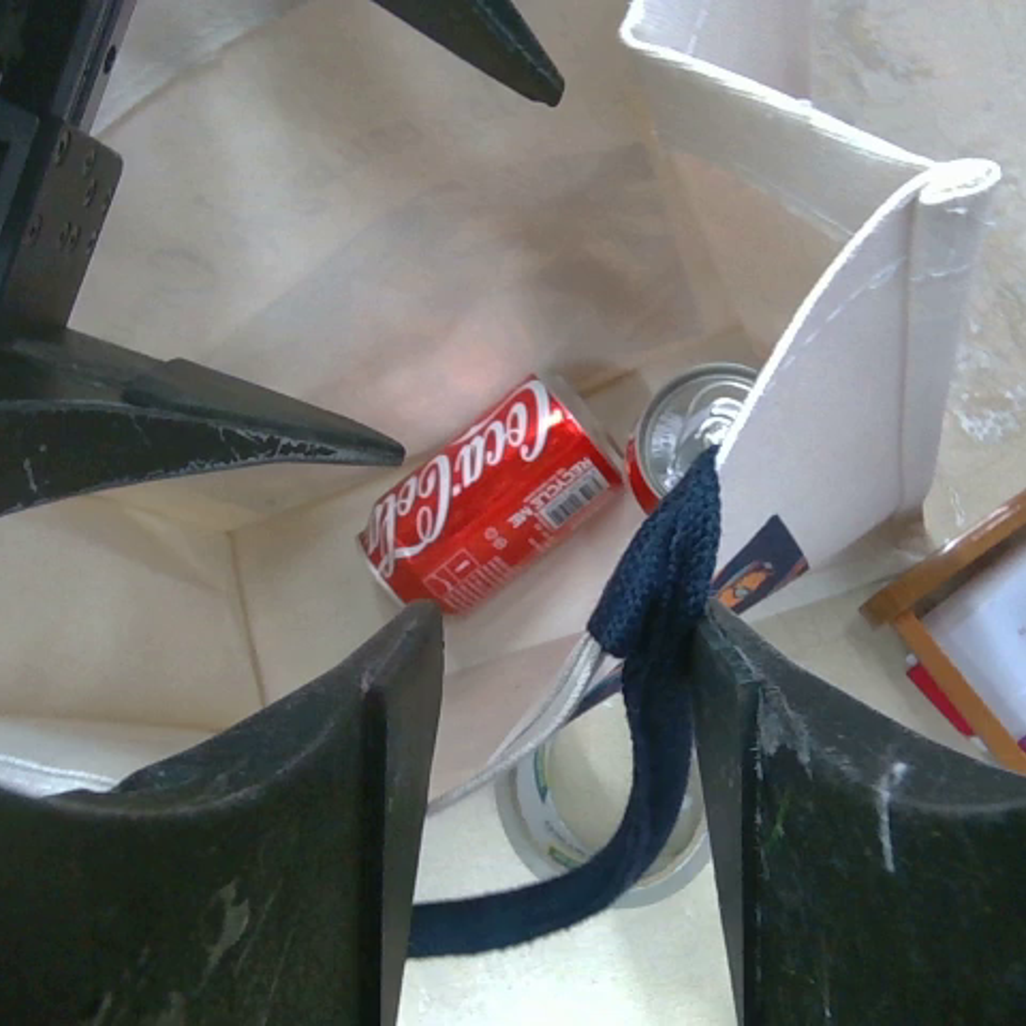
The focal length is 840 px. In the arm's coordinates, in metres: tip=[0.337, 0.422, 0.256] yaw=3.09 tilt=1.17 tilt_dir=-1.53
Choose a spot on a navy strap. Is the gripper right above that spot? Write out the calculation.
Navy strap: at (653, 603)
Where the gripper would land: (690, 696)
Error right in the image ~ 0.017 m (measured parallel to the ground, though from here the point appears left of the landing spot)
Error up in the image ~ -0.001 m
Image right, in the arm's axes = (cos(yaw), sin(yaw)) = (cos(3.09), sin(3.09)) = (-0.999, 0.052)
Image up, in the arm's axes = (-sin(yaw), cos(yaw)) = (-0.052, -0.999)
Move = error right * image right + error up * image up = 0.017 * (-0.999, 0.052) + (-0.001) * (-0.052, -0.999) = (-0.017, 0.002) m
New position = tip + move = (0.337, 0.422) + (-0.017, 0.002) = (0.320, 0.424) m
Distance to move = sqrt((-0.017)**2 + 0.002**2) = 0.017 m
Lined up (within 0.02 m)? 0.017 < 0.02, so yes
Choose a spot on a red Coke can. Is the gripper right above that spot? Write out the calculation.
Red Coke can: at (505, 492)
Where the gripper would land: (690, 696)
Error right in the image ~ -0.066 m
Error up in the image ~ 0.081 m
Image right, in the arm's axes = (cos(yaw), sin(yaw)) = (cos(3.09), sin(3.09)) = (-0.999, 0.052)
Image up, in the arm's axes = (-sin(yaw), cos(yaw)) = (-0.052, -0.999)
Move = error right * image right + error up * image up = -0.066 * (-0.999, 0.052) + 0.081 * (-0.052, -0.999) = (0.062, -0.084) m
New position = tip + move = (0.337, 0.422) + (0.062, -0.084) = (0.399, 0.338) m
Distance to move = sqrt(0.062**2 + (-0.084)**2) = 0.104 m
Lined up (within 0.02 m)? 0.104 >= 0.02, so no
